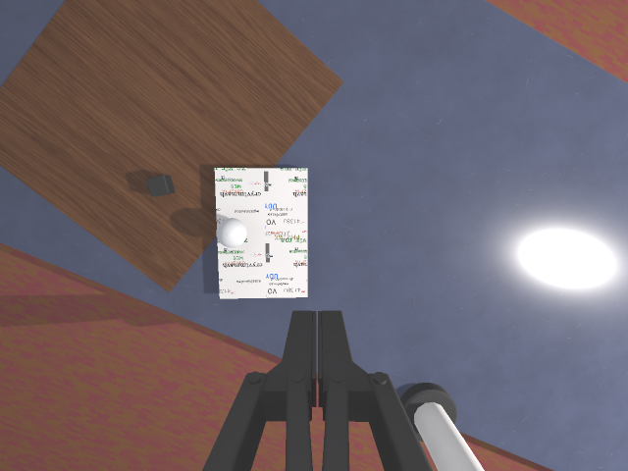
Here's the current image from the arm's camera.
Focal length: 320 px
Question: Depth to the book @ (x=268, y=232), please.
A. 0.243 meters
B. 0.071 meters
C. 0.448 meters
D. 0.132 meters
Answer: C

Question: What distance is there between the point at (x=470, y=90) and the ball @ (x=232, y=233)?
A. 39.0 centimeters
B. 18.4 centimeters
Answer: A

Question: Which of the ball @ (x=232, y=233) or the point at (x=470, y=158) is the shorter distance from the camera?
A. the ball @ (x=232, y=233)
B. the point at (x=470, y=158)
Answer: A

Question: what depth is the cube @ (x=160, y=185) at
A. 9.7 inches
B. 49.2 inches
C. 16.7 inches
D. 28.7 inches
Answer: C

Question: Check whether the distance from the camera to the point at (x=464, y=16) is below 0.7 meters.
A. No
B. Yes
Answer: B

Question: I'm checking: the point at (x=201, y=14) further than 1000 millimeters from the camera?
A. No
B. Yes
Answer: A

